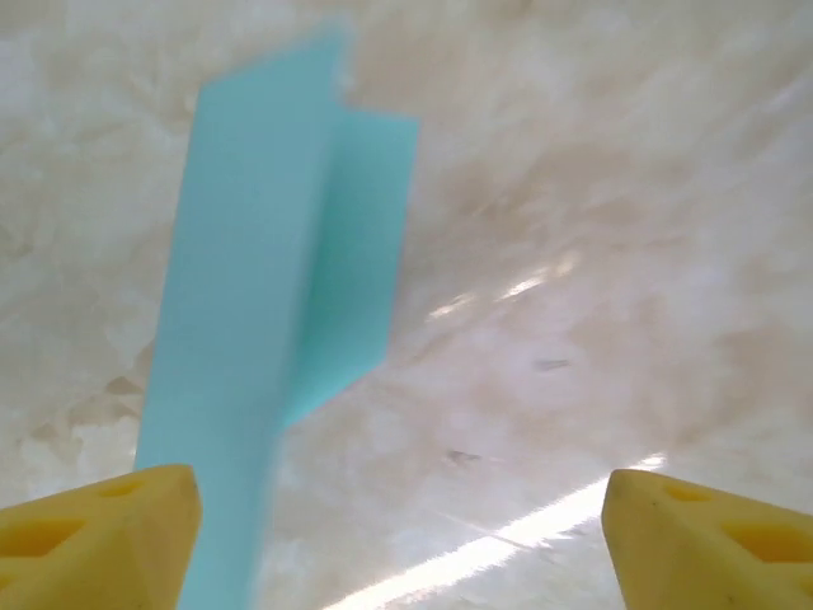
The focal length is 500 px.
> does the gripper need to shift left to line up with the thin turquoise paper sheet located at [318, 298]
yes
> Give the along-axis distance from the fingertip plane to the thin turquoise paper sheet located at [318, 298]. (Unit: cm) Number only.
12
